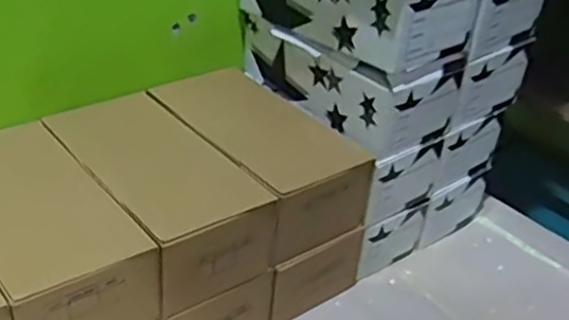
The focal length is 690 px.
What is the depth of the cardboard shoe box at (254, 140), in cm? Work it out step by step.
Endpoints: (216, 71), (339, 236)
Physical size ≈ 25.0 cm
Size in the image = √((339 − 216)² + (236 − 71)²) = 206 px
Depth = focal length × physical size ÷ size in the image = 690 × 25.0 ÷ 206 = 83.7 cm
